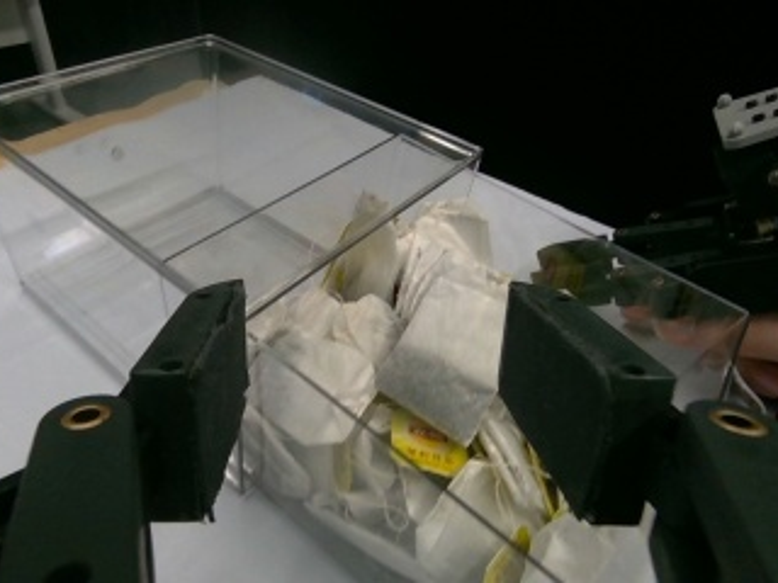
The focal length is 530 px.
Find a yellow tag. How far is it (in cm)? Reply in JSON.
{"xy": [429, 438], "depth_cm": 19.0}
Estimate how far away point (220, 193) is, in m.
0.39
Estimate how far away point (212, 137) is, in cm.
36.4
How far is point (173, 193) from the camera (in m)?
0.37
